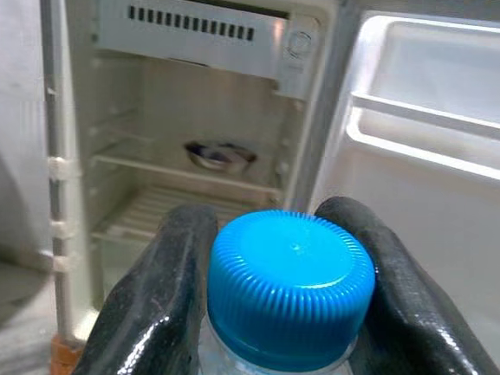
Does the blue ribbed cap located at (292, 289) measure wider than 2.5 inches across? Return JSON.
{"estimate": false}
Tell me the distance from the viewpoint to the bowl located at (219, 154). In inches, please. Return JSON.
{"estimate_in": 30.5}
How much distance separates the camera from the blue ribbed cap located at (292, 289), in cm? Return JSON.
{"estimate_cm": 6.0}
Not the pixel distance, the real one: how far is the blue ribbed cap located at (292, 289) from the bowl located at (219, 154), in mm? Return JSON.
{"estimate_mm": 725}
